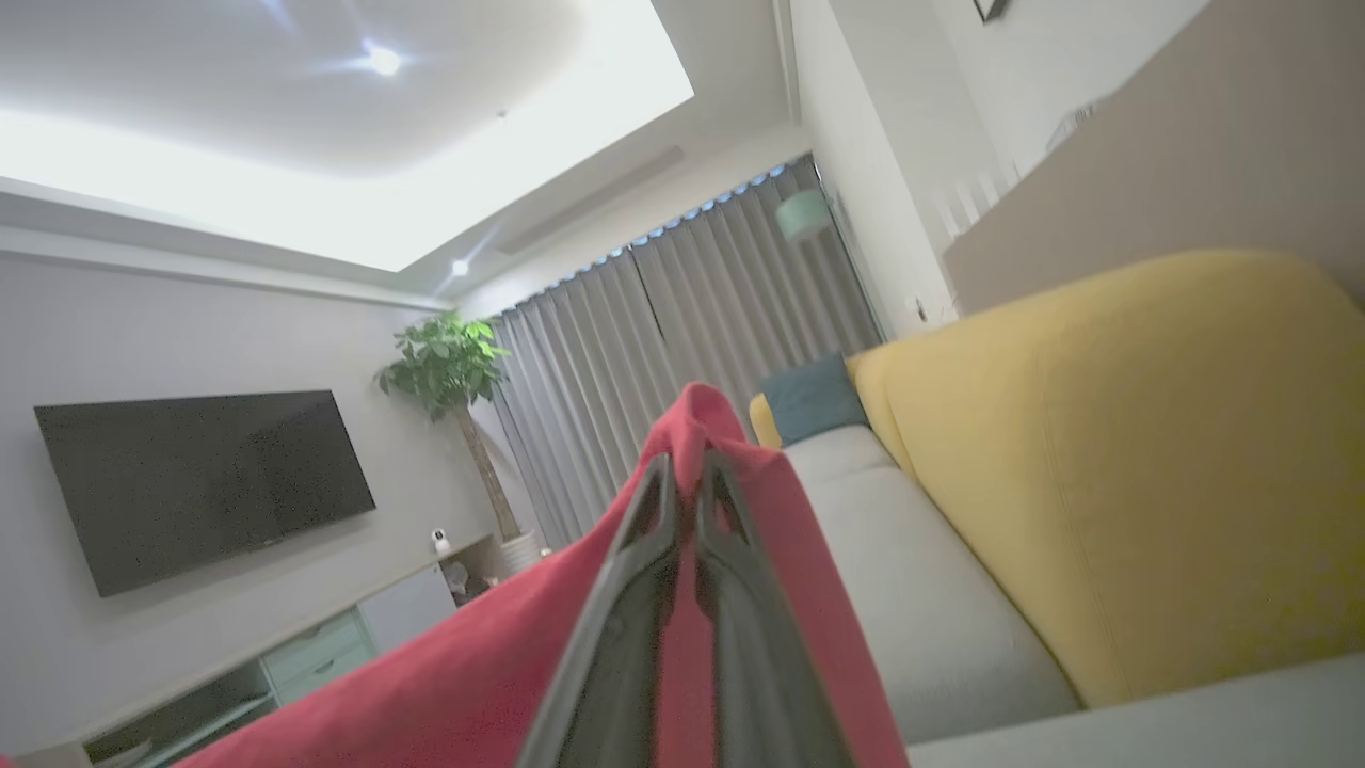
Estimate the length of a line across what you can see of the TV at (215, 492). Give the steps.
Real span: about 70.7 cm
Endpoints: (185, 399), (235, 554)
Apparent span = sqrt((235 - 185)^2 + (554 - 399)^2) = 163 px
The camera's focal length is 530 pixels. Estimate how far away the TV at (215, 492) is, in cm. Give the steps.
Distance from the camera = focal length * real span / apparent span = 530 * 70.7 / 163 = 229.9 cm
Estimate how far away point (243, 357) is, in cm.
258.4
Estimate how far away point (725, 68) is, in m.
2.829
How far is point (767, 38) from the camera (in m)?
2.685
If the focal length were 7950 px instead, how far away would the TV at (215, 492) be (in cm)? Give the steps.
Distance from the camera = focal length * real span / apparent span = 7950 * 70.7 / 163 = 3448.3 cm
